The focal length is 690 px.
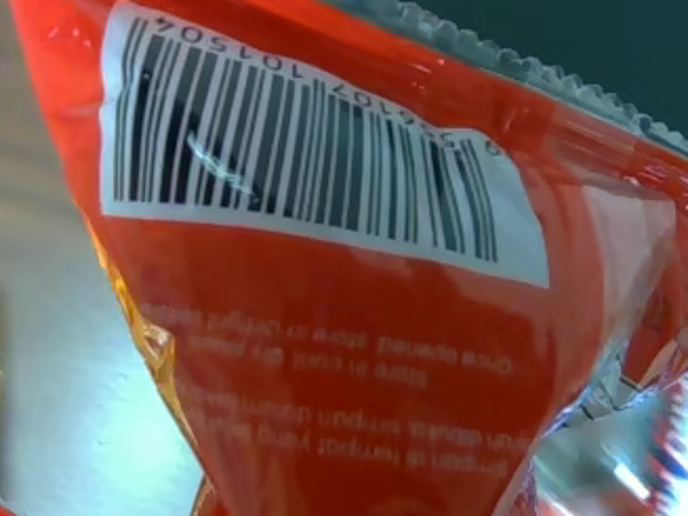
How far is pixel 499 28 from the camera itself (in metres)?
0.209

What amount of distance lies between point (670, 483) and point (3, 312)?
0.784 ft

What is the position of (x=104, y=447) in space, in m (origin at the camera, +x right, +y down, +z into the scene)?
(-0.089, 0.071, 0.262)

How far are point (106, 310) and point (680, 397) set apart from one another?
199 millimetres

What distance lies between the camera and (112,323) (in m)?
0.253

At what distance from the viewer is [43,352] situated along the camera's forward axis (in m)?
0.257

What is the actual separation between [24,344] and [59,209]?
0.171 ft

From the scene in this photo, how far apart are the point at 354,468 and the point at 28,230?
0.217 meters

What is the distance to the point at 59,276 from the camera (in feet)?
0.824

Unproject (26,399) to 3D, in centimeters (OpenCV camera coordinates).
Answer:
(-11.7, 5.2, 26.0)

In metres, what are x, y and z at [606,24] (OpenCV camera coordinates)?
(0.079, -0.070, 0.199)

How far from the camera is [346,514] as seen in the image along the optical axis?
0.064 m

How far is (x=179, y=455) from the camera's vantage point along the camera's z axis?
0.856ft

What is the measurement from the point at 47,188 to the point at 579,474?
20.9 centimetres

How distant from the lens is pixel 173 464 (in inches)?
10.31

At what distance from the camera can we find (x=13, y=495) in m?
0.268

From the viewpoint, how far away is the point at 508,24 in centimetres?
20.8
